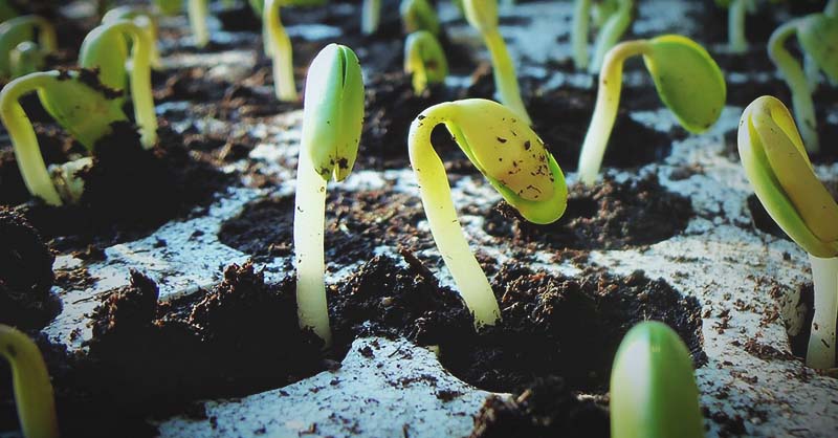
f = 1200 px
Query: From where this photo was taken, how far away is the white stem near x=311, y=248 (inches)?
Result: 9.1 in
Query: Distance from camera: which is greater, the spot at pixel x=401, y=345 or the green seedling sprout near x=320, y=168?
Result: The spot at pixel x=401, y=345
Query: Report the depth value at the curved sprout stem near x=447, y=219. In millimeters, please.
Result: 228 mm
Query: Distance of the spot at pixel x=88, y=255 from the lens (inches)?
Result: 10.7 in
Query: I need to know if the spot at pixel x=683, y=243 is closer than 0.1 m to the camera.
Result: No
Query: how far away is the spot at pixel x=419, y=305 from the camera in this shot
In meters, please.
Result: 0.245 m
